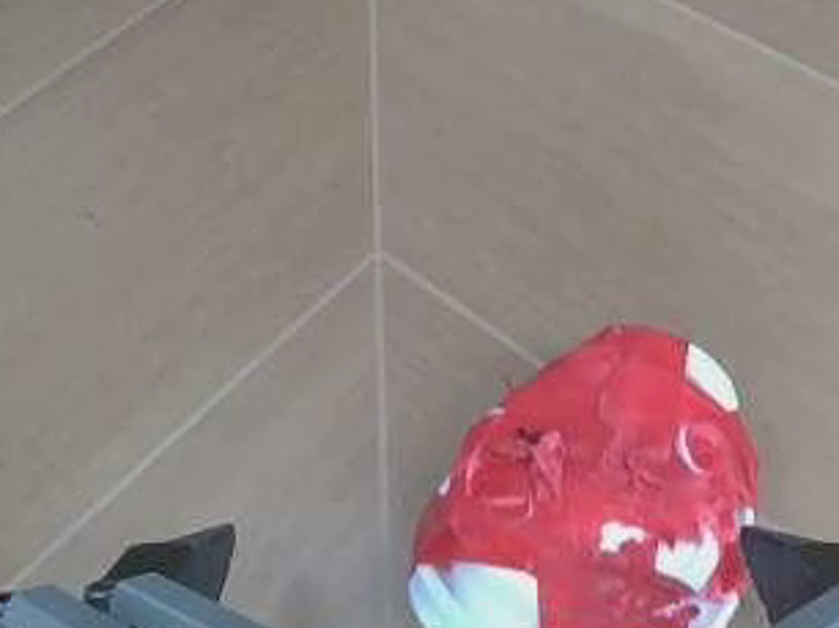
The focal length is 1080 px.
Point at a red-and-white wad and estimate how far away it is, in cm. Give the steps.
Pixel: (588, 511)
Edges: (446, 481), (759, 485)
Span in pixels = √((759 − 446)² + (485 − 481)²) = 313 px
True span ≈ 7.0 cm
Depth = focal length × true span ÷ span in pixels = 1080 × 7.0 ÷ 313 = 24.2 cm
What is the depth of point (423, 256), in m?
0.316
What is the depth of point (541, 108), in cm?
34.5
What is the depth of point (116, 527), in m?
0.274
